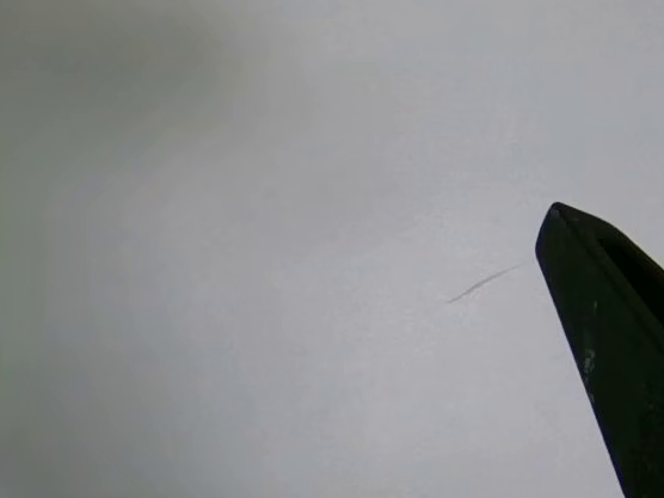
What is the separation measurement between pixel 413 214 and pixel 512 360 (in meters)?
0.072

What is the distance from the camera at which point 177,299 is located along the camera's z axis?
309 mm

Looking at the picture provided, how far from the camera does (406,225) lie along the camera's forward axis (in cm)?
31.6

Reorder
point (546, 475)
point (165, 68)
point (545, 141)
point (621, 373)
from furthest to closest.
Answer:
point (546, 475) > point (545, 141) > point (165, 68) > point (621, 373)

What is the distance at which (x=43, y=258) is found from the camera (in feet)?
0.982

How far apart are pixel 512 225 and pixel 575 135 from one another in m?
0.040

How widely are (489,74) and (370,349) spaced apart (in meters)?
0.115

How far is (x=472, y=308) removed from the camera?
324 millimetres

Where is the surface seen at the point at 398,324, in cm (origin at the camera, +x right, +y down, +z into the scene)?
(2.5, 3.0, 32.1)

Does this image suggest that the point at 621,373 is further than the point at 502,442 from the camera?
No

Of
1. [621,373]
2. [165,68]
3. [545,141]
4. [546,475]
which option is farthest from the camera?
[546,475]

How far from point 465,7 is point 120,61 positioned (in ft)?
0.430

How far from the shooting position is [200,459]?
0.321 metres

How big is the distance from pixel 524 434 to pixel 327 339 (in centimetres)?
8.9

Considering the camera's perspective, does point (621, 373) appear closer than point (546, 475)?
Yes

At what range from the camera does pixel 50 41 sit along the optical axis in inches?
11.31

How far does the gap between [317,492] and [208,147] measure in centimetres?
15.1

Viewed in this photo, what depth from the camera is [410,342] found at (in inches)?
12.72

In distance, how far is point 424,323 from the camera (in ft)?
1.058

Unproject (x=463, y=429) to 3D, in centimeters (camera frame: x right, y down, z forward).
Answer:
(5.2, 7.4, 33.2)

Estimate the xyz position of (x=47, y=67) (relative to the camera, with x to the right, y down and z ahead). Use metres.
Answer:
(-0.111, -0.071, 0.289)

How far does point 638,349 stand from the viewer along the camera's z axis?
99 mm
